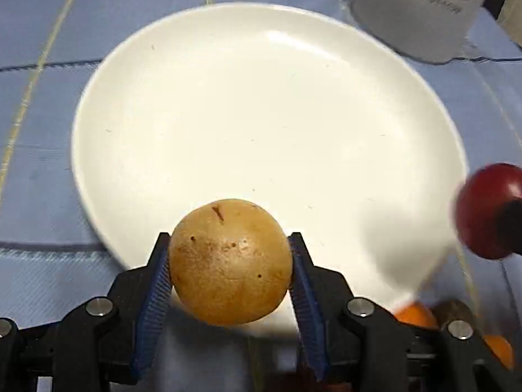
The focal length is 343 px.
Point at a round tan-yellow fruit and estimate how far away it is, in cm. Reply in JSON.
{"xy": [231, 263], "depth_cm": 9.5}
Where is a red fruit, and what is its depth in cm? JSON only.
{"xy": [493, 215], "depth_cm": 9.9}
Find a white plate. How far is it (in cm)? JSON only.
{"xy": [268, 104], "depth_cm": 25.0}
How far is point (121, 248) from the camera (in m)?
0.148
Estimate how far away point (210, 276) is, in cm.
9.5
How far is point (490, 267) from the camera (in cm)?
18.9
